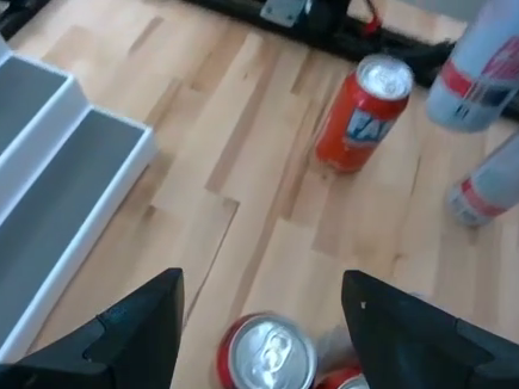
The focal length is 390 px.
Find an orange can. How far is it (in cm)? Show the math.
Location: (360, 113)
Opposite edges: (336, 170), (392, 58)
Size in pixels = sqrt((392 - 336)**2 + (170 - 58)**2) = 125 px
Actual size ~ 12.7 cm
Distance from the camera = focal length * actual size / size in pixels = 390 * 12.7 / 125 = 39.6 cm
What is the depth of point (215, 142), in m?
0.46
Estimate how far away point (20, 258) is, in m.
0.33
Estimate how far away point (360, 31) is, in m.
0.55
